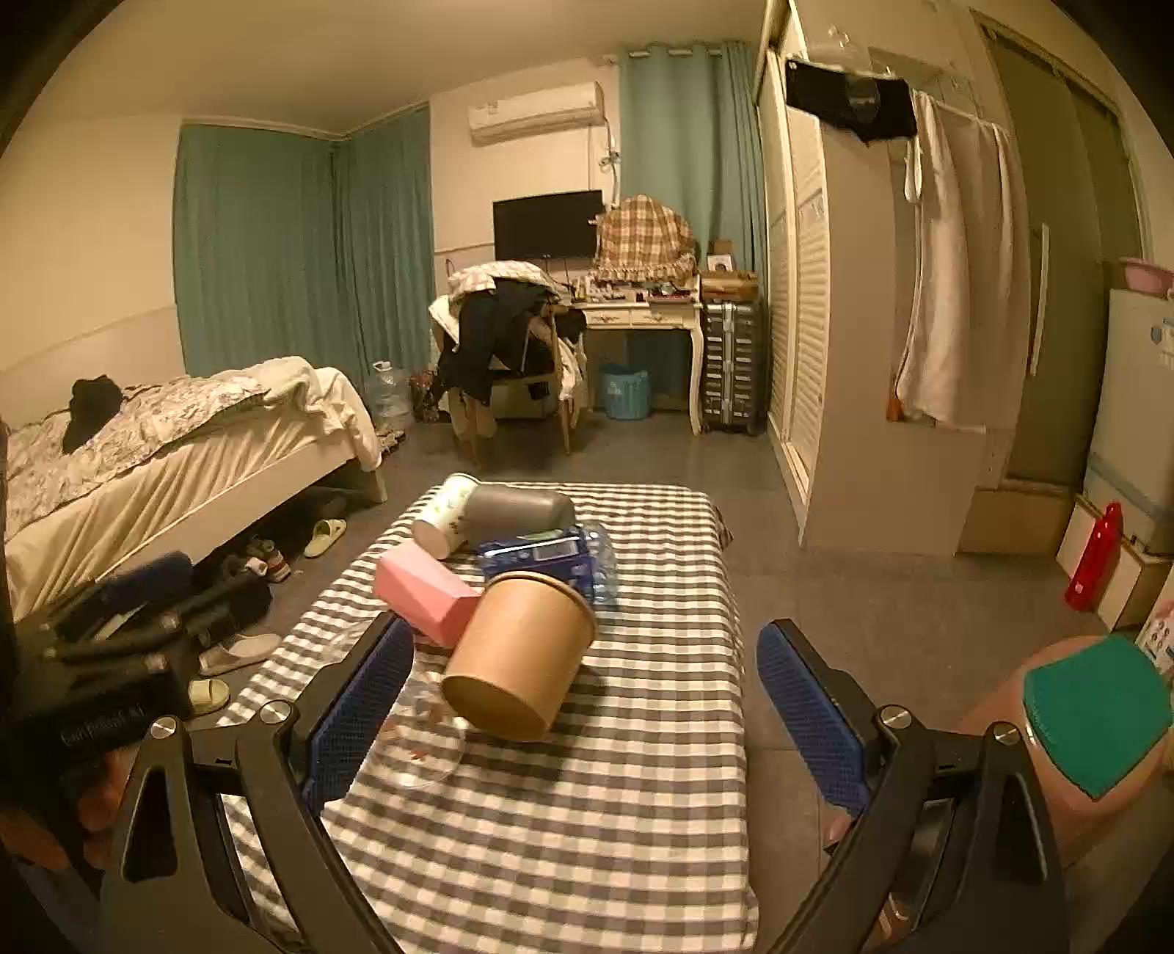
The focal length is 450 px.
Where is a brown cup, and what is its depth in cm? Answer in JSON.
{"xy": [515, 660], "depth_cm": 24.9}
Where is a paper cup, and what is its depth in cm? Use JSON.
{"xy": [438, 531], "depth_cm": 44.6}
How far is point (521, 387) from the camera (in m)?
2.535
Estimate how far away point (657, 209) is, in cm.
227.2
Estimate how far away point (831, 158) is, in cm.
82.9
